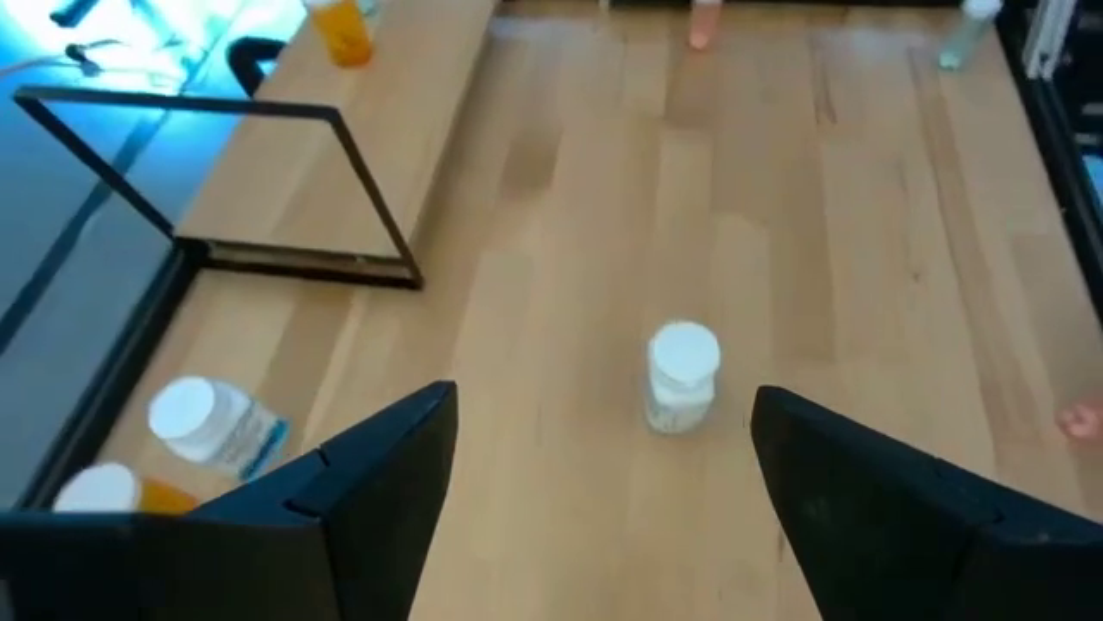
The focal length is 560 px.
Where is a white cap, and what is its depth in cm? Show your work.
Location: (105, 489)
Edge pixels: (62, 487), (140, 487)
Apparent span = 140 - 62 = 78 px
Real span: about 4.5 cm
Distance from the camera = focal length * real span / apparent span = 560 * 4.5 / 78 = 32.3 cm
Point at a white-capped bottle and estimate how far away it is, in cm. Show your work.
Location: (216, 428)
Edge pixels: (156, 395), (276, 456)
Apparent span = sqrt((276 - 156)^2 + (456 - 395)^2) = 135 px
Real span: about 8.7 cm
Distance from the camera = focal length * real span / apparent span = 560 * 8.7 / 135 = 36.1 cm
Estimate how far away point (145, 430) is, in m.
0.410
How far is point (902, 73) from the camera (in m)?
0.543
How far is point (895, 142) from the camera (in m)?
0.499
